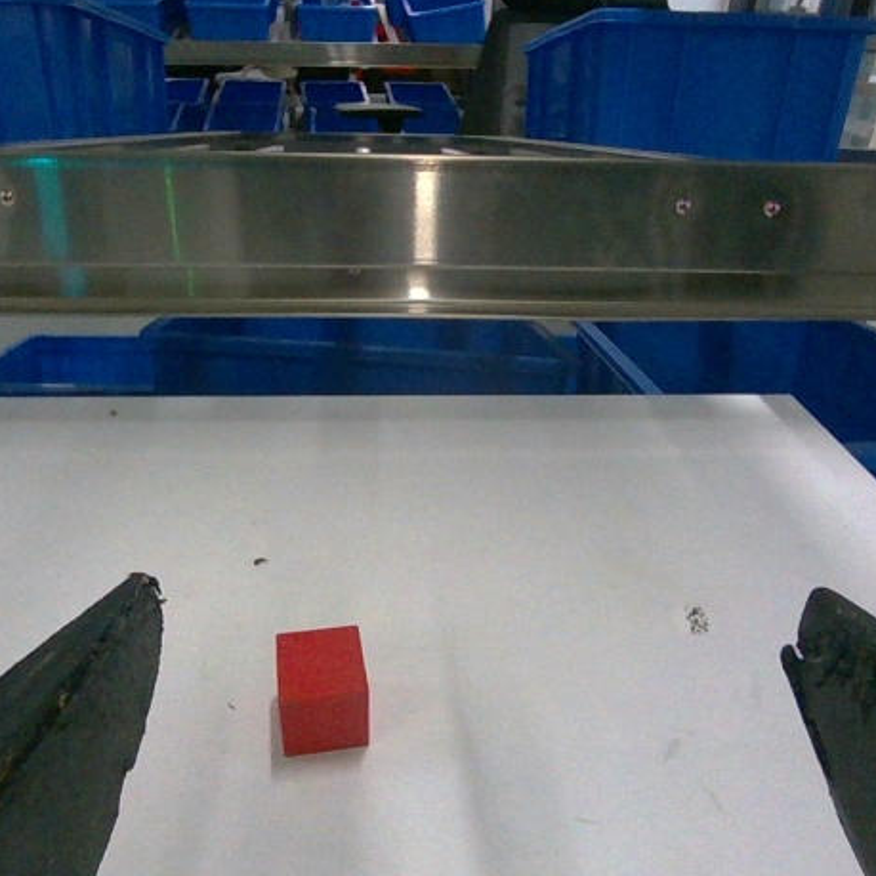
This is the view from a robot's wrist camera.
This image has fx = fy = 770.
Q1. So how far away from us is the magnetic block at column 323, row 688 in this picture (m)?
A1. 0.292

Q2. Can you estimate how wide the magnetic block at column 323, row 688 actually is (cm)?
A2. 3.4

